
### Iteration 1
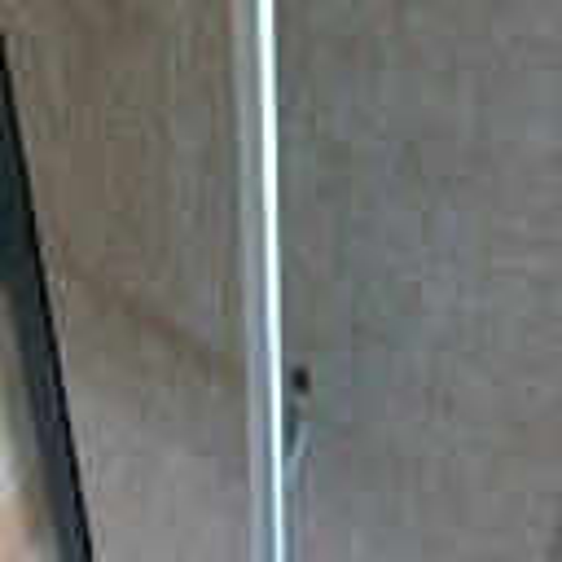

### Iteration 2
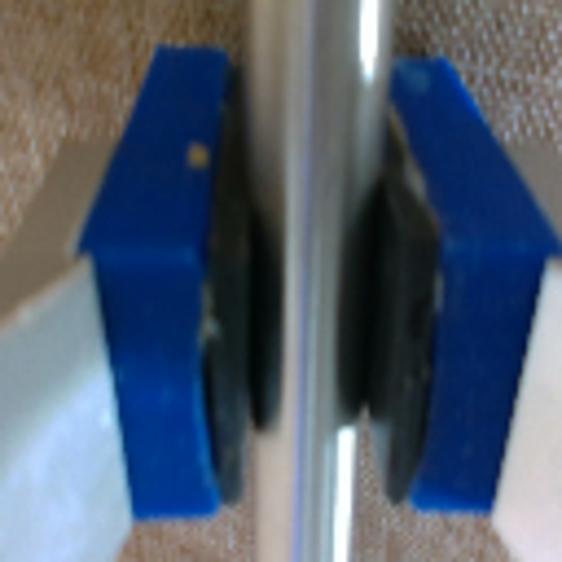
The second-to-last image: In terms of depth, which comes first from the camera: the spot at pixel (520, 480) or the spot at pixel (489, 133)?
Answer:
The spot at pixel (489, 133) is nearer.
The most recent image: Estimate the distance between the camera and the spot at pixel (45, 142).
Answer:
The camera is 9.5 centimetres from the spot at pixel (45, 142).
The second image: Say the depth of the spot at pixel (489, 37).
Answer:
Roughly 8.4 centimetres.
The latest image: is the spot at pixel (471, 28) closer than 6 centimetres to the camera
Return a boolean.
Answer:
False
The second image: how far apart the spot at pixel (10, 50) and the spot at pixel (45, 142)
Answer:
1.2 centimetres or so.
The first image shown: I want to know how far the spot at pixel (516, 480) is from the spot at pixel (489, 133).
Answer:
8.0 centimetres or so.
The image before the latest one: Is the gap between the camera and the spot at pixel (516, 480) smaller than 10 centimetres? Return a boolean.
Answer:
False
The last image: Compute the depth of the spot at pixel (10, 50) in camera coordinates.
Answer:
Maybe 9.1 centimetres.
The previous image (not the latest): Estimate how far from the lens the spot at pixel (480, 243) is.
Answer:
It's 14.9 centimetres away.
